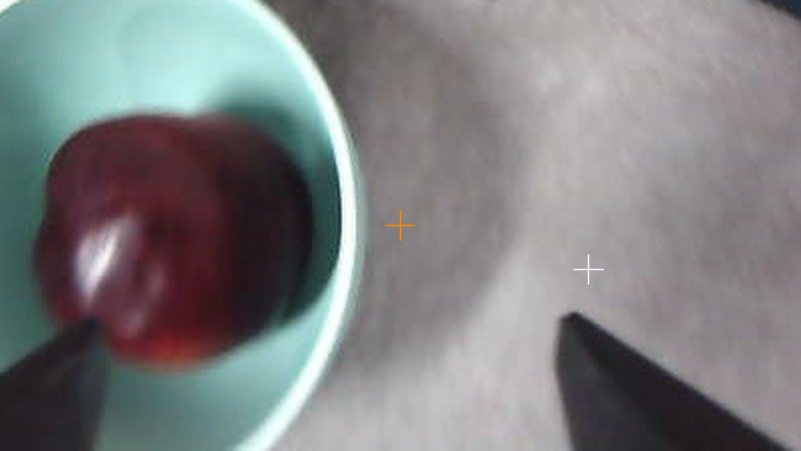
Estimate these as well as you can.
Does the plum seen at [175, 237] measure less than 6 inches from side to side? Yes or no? yes
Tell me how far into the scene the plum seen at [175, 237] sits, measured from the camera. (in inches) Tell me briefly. Roughly 7.6 inches from the viewpoint.
